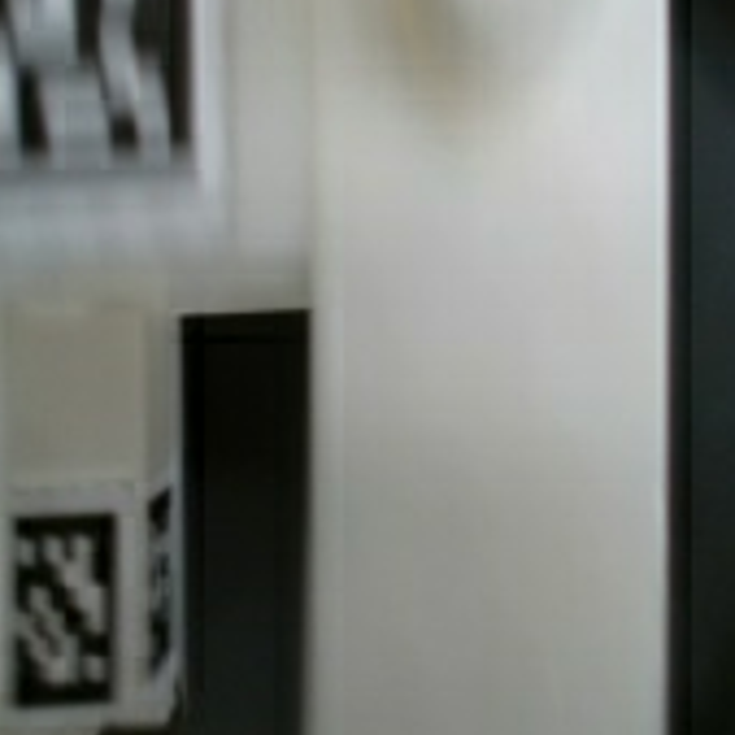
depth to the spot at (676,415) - 172 mm
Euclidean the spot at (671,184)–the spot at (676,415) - 34 mm
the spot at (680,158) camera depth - 160 mm
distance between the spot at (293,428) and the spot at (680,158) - 101 mm
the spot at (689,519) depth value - 177 mm
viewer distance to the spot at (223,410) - 173 mm
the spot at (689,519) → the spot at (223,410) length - 122 mm
